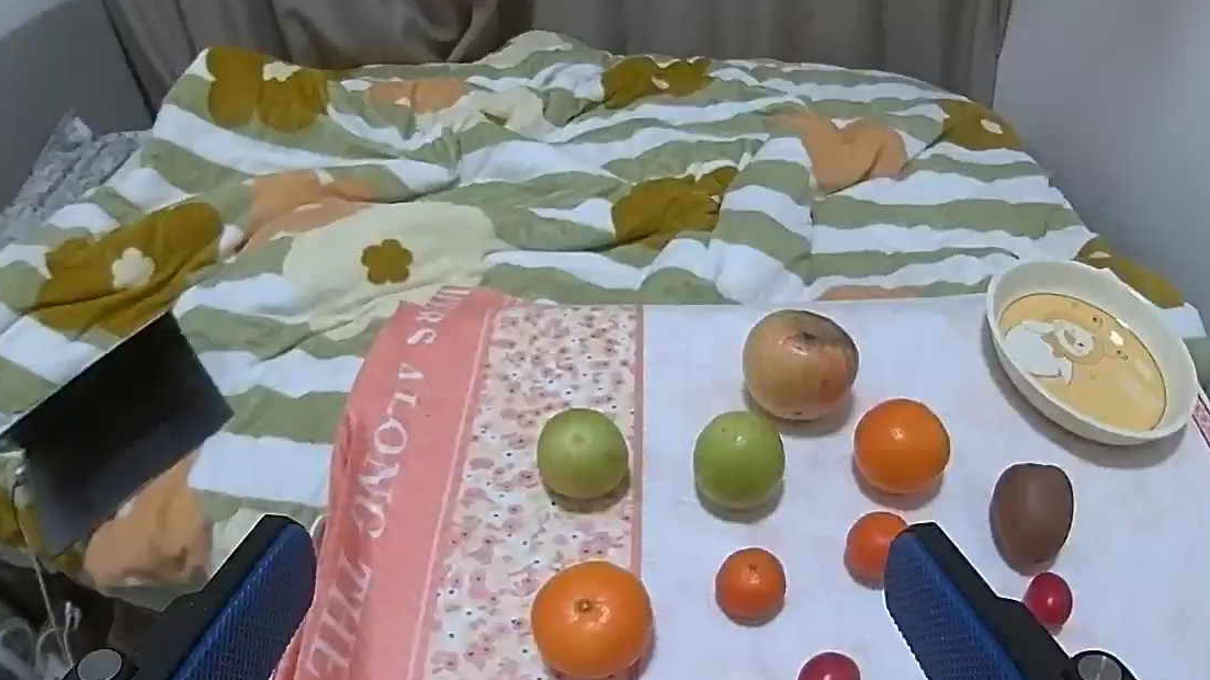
If a gradient fades the image to black at its top edge, which of the kiwi or the small red tomato at pixel (829,677) would be dimmed more?
=> The kiwi
Keeping the kiwi visible while masking the small red tomato at pixel (829,677), from which side of the image should a card slide in: left or right?
=> Left
Because of the kiwi, which side of the frame is the risky lane, left or right?
=> Right
If you swept your gaze across the photo from one side edge to the other, which edge, left or right, should you start from to reach the small red tomato at pixel (829,677) as late as possible?
=> Left
